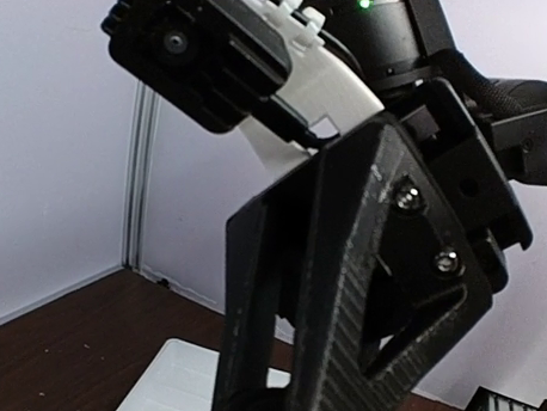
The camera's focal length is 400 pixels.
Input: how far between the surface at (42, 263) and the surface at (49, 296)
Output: 0.064 meters
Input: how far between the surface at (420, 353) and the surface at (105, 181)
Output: 0.697 meters
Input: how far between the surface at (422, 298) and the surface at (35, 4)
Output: 0.598 meters
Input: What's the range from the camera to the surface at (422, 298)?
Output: Looks like 0.104 meters.
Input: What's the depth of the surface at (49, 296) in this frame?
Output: The camera is 0.604 meters from the surface at (49, 296).
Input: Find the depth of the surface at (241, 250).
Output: The camera is 0.114 meters from the surface at (241, 250).
